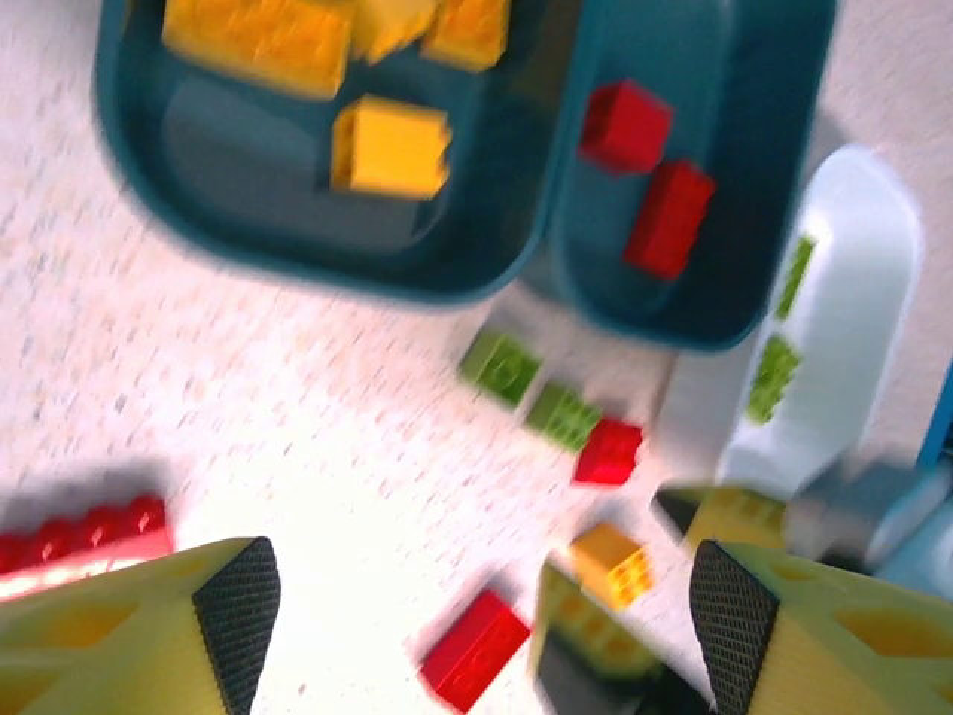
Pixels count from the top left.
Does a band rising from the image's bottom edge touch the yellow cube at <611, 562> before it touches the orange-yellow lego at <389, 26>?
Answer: yes
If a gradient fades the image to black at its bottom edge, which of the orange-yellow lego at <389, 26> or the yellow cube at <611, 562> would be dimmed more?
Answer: the yellow cube
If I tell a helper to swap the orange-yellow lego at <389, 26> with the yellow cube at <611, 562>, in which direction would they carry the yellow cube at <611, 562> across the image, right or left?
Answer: left
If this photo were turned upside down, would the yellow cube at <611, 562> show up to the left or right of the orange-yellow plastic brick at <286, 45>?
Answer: left
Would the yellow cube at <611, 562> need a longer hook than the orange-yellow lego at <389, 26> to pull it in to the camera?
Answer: yes
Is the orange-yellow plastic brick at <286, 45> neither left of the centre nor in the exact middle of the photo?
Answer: no
